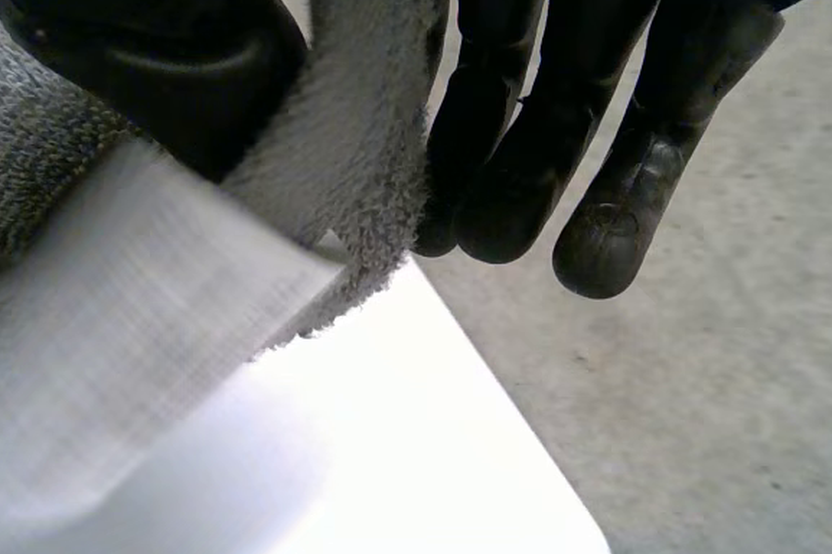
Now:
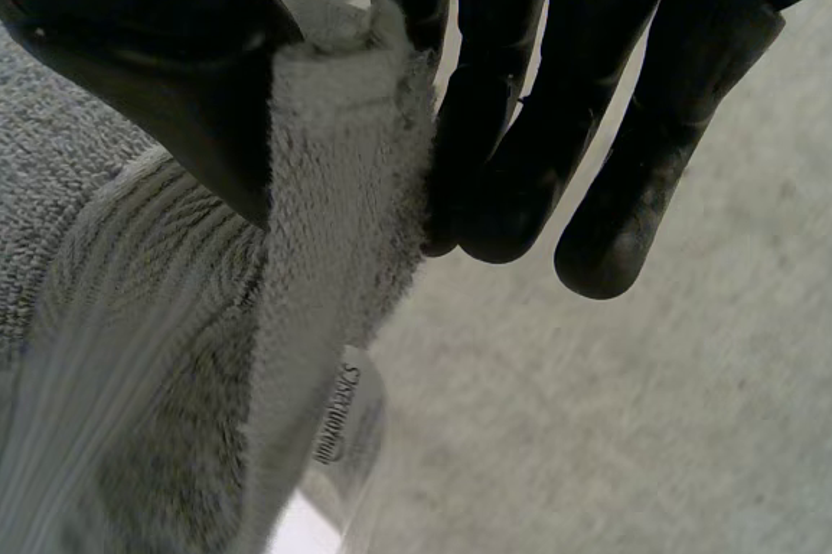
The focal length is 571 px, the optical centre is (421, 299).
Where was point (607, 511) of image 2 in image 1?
[781, 420]
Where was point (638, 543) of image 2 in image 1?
[807, 460]
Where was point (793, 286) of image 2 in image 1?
out of view
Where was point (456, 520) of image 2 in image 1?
[611, 389]
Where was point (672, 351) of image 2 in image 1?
out of view
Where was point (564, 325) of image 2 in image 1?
[789, 211]
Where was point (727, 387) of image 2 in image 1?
out of view
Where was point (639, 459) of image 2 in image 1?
out of view
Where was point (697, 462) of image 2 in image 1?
out of view
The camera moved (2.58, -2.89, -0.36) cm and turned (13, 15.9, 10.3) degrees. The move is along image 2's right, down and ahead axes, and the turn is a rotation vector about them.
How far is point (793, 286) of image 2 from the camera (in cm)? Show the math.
Match in image 1: out of view, so can't triangulate
Depth by eye ≈ 62.7 cm
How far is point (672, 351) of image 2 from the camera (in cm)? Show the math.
Match in image 1: out of view, so can't triangulate
Depth by eye ≈ 64.7 cm
